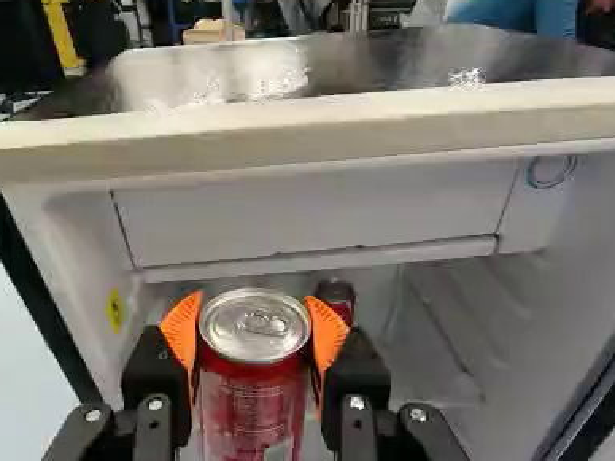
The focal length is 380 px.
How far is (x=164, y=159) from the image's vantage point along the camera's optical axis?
0.20 metres

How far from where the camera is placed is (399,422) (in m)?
0.13

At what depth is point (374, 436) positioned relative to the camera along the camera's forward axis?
0.12 meters

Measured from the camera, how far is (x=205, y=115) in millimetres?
212

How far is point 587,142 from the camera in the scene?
22.6 cm

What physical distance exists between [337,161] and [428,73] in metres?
0.13

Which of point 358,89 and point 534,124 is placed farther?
point 358,89

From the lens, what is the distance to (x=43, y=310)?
238 millimetres

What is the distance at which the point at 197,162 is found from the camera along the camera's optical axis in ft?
0.65

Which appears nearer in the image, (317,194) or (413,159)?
(413,159)

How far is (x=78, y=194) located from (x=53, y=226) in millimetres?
27

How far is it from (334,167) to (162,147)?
0.09 metres

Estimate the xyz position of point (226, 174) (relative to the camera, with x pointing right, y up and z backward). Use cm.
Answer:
(-4.4, 3.1, -20.5)

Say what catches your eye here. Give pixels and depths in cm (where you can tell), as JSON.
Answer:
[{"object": "fridge", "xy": [374, 123], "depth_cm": 20.4}, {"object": "red drink can", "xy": [253, 407]}]

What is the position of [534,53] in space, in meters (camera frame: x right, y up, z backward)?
(0.189, 0.148, -0.351)

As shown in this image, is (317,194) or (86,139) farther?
(317,194)

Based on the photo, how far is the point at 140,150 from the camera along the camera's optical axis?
0.19 meters

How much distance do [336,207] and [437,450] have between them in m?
0.18
